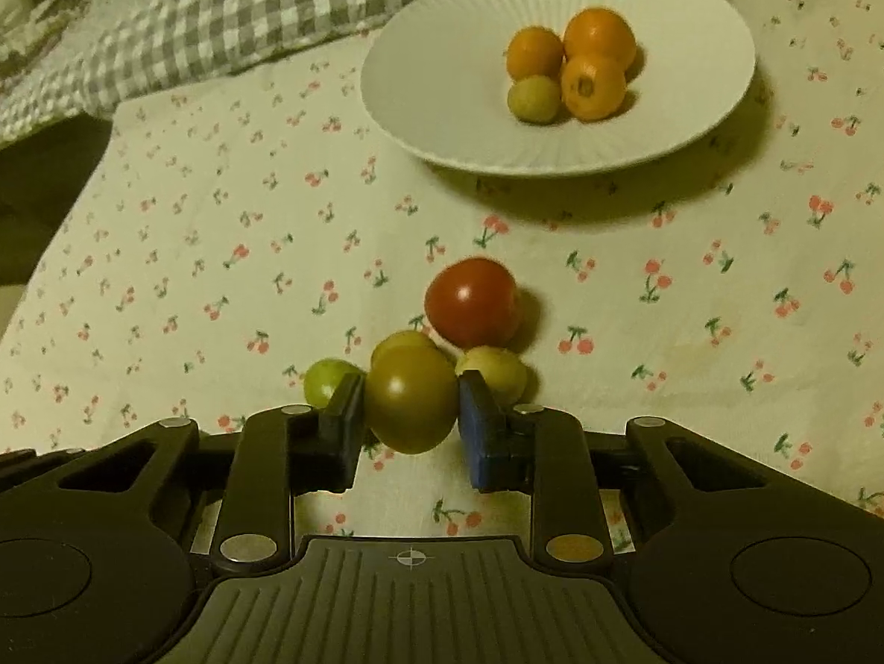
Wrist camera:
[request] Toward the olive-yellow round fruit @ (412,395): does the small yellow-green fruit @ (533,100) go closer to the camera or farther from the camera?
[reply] Closer.
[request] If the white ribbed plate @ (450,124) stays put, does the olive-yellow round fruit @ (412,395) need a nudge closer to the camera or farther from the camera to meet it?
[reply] Farther.
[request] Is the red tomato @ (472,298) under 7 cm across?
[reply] Yes.
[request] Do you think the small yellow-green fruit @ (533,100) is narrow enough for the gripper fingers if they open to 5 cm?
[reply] Yes.
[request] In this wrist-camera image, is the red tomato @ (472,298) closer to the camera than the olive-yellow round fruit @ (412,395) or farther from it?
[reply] Farther.
